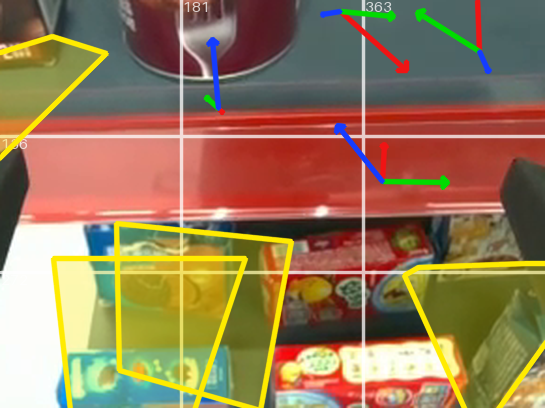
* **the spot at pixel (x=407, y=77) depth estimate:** 8 inches
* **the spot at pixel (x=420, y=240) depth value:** 22 inches
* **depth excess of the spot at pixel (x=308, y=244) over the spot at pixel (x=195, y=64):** 14 inches
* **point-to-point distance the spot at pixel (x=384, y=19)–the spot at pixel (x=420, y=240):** 14 inches
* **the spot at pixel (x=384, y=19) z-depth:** 9 inches
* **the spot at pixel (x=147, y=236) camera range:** 21 inches
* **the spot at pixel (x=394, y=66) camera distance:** 9 inches
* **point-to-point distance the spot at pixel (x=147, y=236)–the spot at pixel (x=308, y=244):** 6 inches
